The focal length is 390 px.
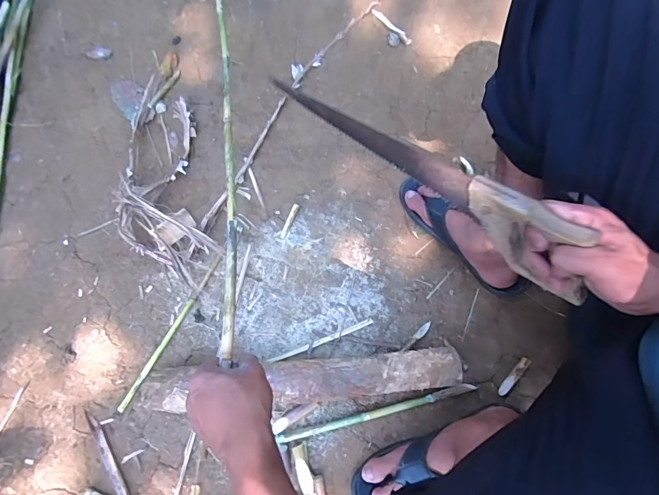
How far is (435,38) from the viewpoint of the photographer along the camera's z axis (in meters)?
0.892

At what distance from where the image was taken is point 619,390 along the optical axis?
0.379 m

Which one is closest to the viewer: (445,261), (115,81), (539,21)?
(539,21)

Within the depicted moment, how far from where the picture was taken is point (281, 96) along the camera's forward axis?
2.776 ft

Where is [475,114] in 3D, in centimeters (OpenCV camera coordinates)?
(30.3, -27.6, 80.7)

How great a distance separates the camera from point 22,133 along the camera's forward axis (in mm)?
837

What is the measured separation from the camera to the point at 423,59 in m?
0.870

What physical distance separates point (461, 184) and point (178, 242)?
0.543m

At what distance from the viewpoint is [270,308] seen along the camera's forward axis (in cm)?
70.1

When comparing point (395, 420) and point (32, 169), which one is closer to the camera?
point (395, 420)

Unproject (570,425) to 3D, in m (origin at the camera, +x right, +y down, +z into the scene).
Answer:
(0.243, 0.180, 0.391)

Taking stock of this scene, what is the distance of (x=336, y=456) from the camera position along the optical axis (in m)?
0.618

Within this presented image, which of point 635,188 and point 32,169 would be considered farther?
point 32,169

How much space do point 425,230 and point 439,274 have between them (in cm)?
8.6

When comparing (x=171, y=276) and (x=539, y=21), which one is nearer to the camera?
(x=539, y=21)

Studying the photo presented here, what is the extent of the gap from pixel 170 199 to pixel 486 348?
66.0 centimetres

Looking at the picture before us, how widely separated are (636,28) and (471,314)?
18.30 inches

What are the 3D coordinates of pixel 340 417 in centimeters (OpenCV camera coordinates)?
(1.8, 27.7, 63.2)

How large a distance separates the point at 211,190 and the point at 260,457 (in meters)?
0.598

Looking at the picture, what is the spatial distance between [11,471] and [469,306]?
2.656 ft

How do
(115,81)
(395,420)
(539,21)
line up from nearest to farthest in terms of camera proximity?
(539,21) < (395,420) < (115,81)

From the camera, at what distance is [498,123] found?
0.462 metres

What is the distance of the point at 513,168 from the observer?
0.494 meters
